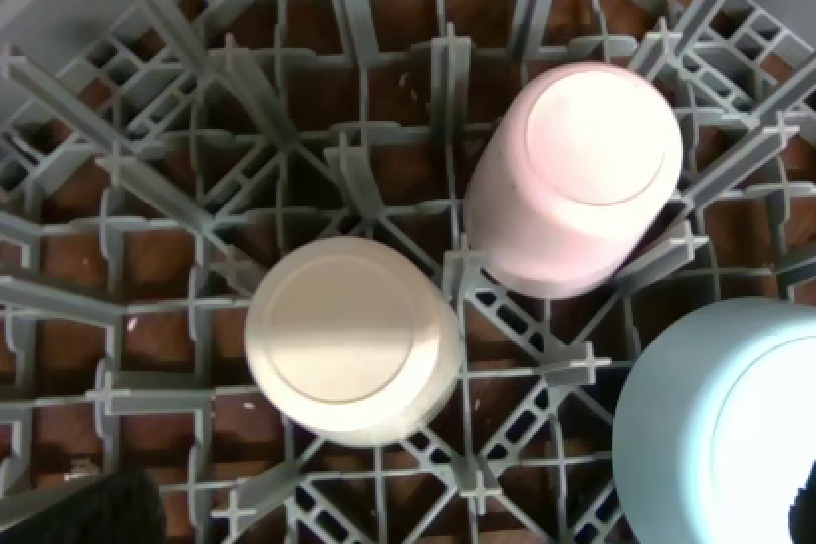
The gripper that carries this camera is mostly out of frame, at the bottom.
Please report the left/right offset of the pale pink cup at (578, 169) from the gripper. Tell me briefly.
From here, 34 mm right.
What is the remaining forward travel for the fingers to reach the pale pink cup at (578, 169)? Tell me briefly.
Approximately 126 mm.
